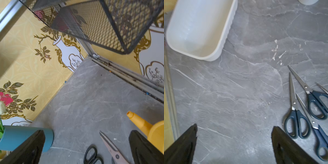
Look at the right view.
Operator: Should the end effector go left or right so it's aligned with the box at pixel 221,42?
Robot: My answer: left.
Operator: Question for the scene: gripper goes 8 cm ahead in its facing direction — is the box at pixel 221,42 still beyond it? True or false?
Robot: true
